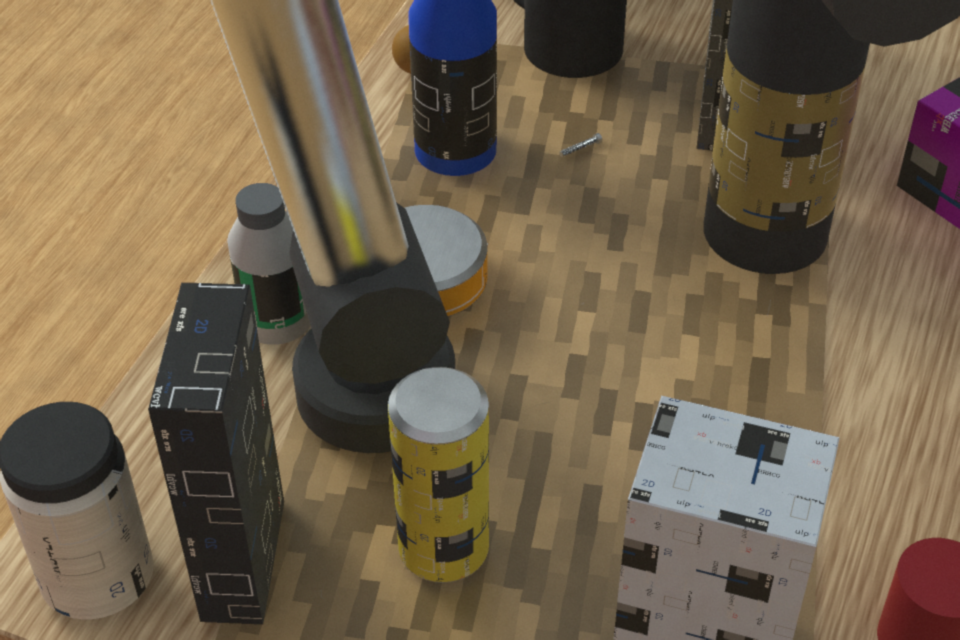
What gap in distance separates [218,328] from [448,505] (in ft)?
0.527

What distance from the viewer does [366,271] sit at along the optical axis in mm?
873

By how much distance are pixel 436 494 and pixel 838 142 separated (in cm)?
37.0

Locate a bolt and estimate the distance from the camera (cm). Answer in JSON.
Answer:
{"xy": [581, 145], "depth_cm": 115.9}

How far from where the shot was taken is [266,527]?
0.876 meters

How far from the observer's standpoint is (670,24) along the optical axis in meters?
1.277

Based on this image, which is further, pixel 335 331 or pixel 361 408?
pixel 361 408

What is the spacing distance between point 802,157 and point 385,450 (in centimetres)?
32.6

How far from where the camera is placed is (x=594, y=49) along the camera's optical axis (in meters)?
1.207

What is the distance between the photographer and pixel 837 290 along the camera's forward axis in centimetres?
106.1

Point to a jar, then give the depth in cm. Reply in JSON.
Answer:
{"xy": [75, 509], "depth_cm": 80.6}

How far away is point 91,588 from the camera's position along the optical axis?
85.4 centimetres

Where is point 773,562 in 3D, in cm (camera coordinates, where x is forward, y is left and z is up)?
(73.1, -13.8, -11.4)

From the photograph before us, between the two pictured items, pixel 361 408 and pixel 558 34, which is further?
pixel 558 34

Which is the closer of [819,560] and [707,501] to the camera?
[707,501]

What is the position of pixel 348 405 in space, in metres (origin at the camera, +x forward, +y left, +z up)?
(0.943, 0.080, -0.052)

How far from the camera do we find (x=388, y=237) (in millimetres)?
870

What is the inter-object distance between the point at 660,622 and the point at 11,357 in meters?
1.571

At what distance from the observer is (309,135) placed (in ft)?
2.608
